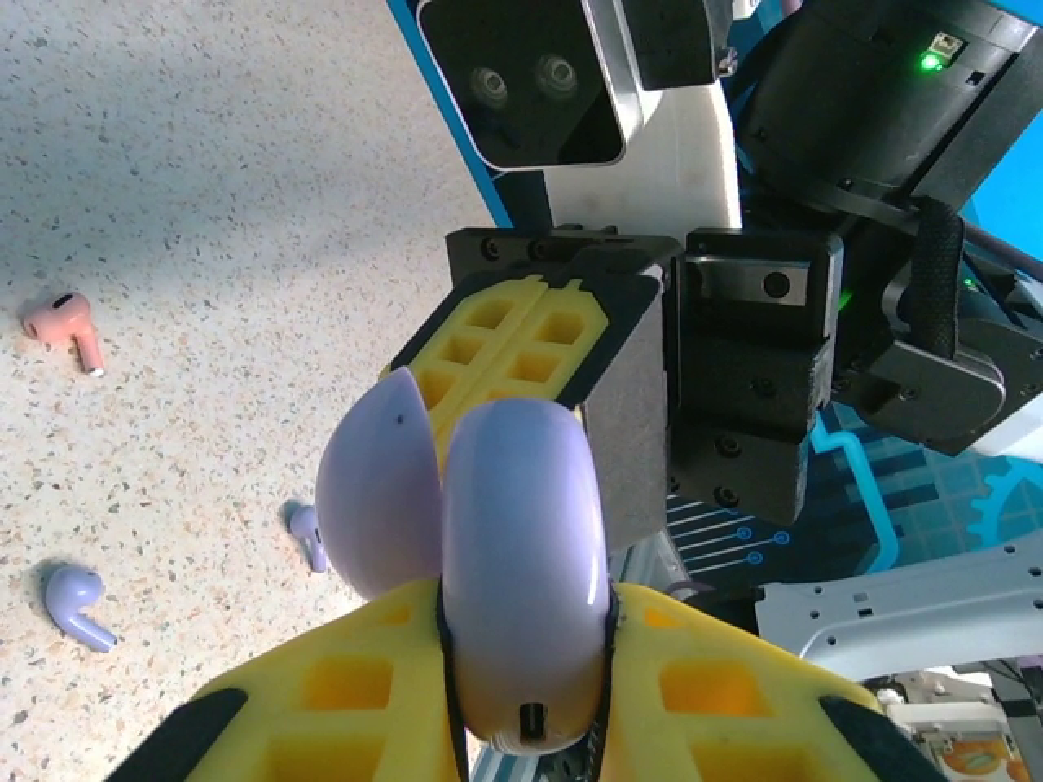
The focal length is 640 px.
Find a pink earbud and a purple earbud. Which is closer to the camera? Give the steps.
Pink earbud: at (62, 318), depth ≈ 23.3 cm
Purple earbud: at (74, 587), depth ≈ 20.8 cm
Compare the depths: 20.8 < 23.3
Answer: purple earbud
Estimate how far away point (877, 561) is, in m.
0.724
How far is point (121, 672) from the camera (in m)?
0.221
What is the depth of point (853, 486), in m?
0.706
